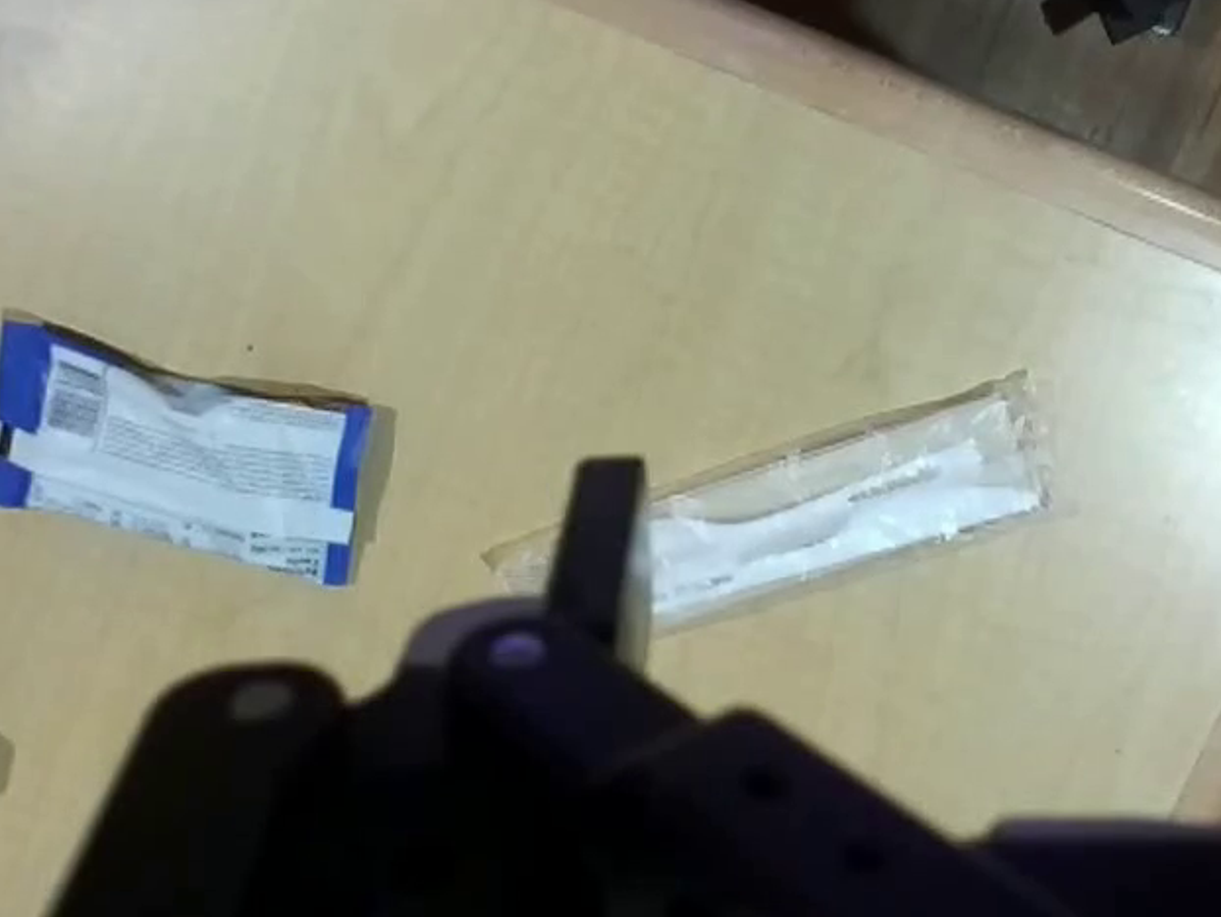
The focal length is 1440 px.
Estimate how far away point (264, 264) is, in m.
0.526
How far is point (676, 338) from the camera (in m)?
0.524
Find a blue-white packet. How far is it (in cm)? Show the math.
Pixel: (197, 464)
Opposite edges: (155, 538), (193, 379)
Size in the image = sqrt((193 - 155)^2 + (538 - 379)^2) = 163 px
Actual size: about 6.1 cm
Distance from the camera = focal length * actual size / size in the image = 1440 * 6.1 / 163 = 53.9 cm
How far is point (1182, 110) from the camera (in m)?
1.311
